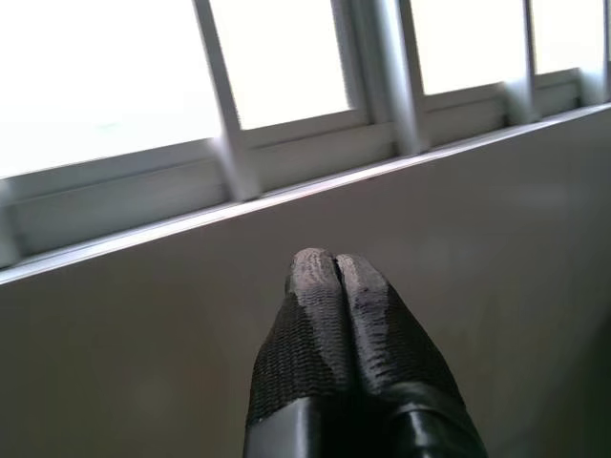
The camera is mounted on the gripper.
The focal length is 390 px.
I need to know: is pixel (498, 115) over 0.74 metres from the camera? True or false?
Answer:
False
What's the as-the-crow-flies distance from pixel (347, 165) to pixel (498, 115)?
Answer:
24.5 centimetres
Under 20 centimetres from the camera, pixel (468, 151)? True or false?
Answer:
False
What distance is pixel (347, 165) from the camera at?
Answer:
38.6 centimetres
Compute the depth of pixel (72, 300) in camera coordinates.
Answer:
20.5 centimetres
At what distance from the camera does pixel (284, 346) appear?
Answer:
6.3 centimetres
